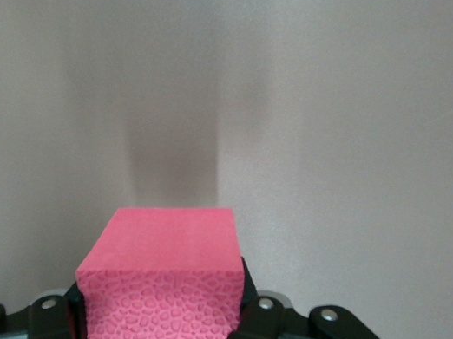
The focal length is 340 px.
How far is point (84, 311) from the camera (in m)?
0.124
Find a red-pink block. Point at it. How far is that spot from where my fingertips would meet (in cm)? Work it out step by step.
Where the fingertips would meet: pixel (169, 284), depth ~ 16.4 cm
Red-pink block: pixel (161, 275), depth ~ 11.7 cm
Ahead = object depth - fingertip depth = 11.7 - 16.4 = -4.7 cm
Right of the fingertips ~ 0.0 cm
Down from the fingertips ~ -2.1 cm
Total distance = sqrt(ahead**2 + right**2 + down**2) = sqrt((-4.7)**2 + 0.0**2 + (-2.1)**2) = 5.1 cm
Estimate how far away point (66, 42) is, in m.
0.246
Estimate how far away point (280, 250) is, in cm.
25.7
